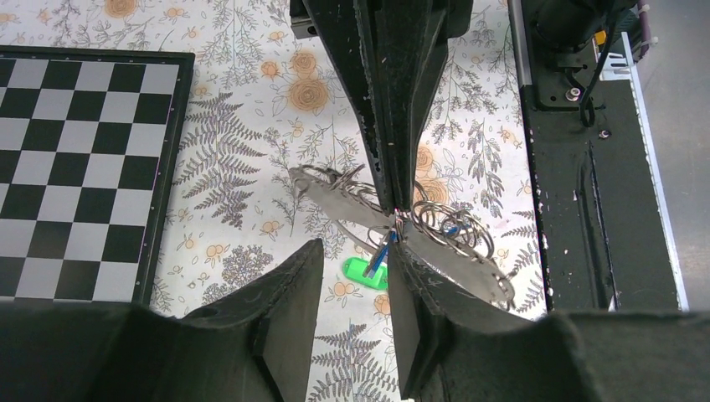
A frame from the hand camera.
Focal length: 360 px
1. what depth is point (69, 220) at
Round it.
34 centimetres
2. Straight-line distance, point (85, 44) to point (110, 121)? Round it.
13 centimetres
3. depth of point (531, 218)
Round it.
36 centimetres
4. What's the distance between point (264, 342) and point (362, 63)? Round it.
9 centimetres
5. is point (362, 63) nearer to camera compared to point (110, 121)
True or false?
True
